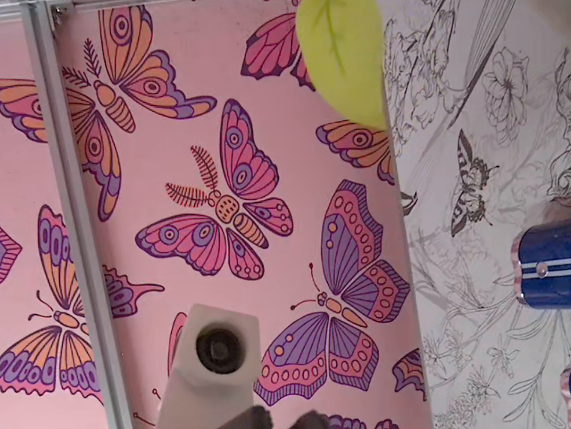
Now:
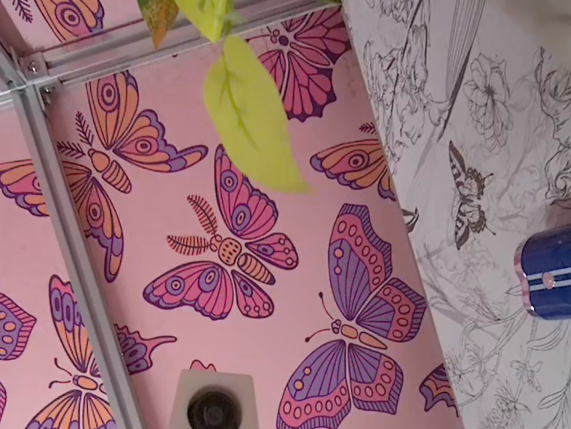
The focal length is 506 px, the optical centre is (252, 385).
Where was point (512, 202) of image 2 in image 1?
[514, 195]
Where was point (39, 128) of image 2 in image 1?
[46, 48]
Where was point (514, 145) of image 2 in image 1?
[524, 140]
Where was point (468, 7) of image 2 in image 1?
out of view
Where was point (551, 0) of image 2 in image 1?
out of view
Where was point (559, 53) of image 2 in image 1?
out of view
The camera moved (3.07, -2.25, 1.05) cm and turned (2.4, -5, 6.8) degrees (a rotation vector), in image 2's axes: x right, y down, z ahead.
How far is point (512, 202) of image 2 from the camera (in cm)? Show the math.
Same point in image 1: (514, 195)
Lens distortion: small, but non-square pixels can throw off triangulation
Depth by eye ≈ 39.0 cm
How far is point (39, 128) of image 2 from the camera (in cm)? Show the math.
Same point in image 1: (46, 48)
Lens distortion: small, but non-square pixels can throw off triangulation
Depth by eye ≈ 62.3 cm
